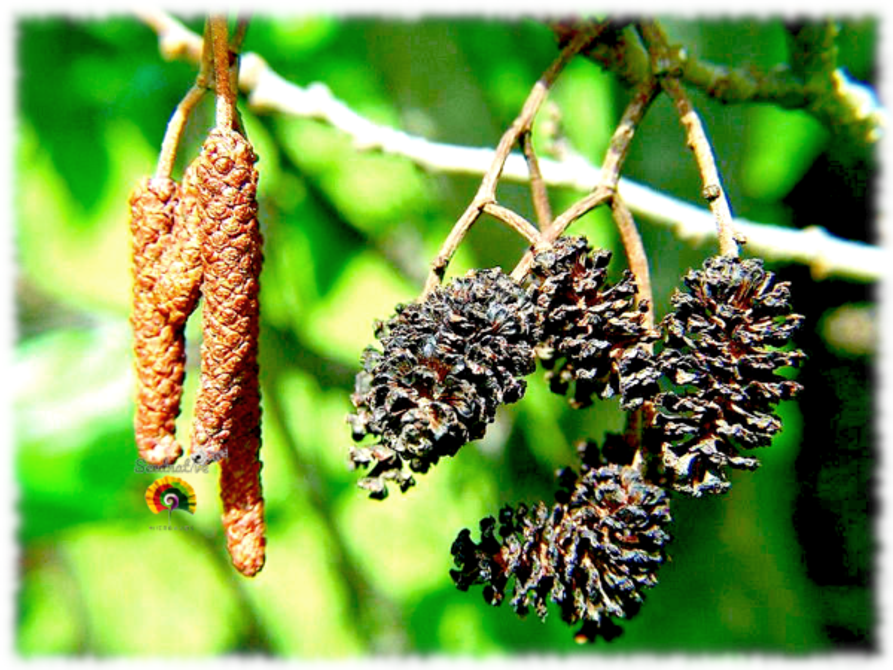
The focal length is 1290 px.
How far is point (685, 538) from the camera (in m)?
0.149
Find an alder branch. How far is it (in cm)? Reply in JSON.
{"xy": [555, 171], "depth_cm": 10.6}
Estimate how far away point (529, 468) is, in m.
0.150
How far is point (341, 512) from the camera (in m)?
0.158
